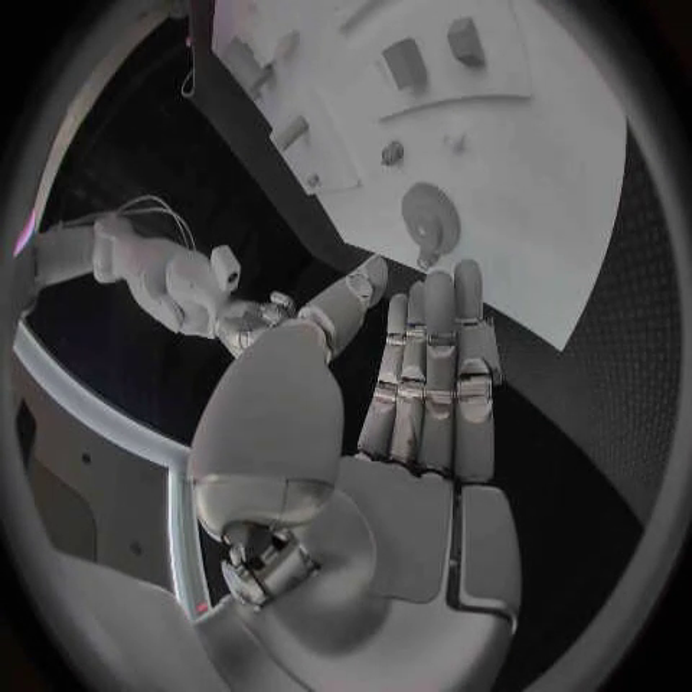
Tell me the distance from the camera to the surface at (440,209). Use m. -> 0.131 meters
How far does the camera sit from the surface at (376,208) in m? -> 0.212 meters
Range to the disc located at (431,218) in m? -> 0.142 meters
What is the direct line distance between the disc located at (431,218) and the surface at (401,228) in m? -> 0.071 meters
